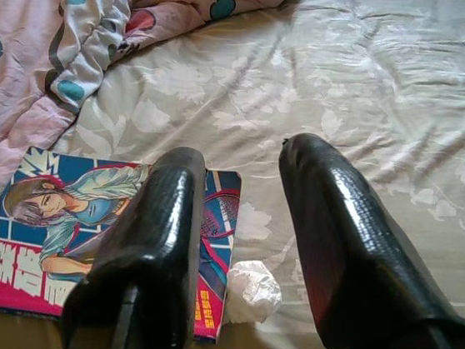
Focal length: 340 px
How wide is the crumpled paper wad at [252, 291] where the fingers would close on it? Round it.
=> The true width of the crumpled paper wad at [252, 291] is 4 cm.
